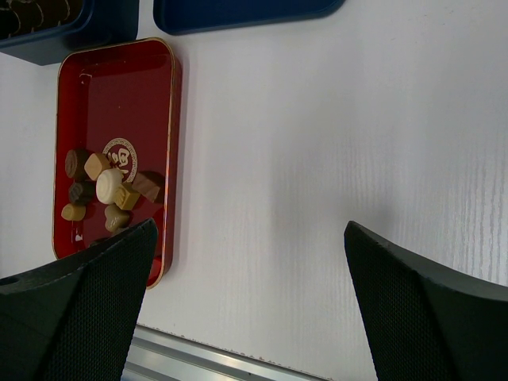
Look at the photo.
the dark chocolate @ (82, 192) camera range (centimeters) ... 33.6
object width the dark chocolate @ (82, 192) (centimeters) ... 2.6
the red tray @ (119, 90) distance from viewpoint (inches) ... 13.0
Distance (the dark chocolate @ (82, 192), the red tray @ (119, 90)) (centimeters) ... 11.7
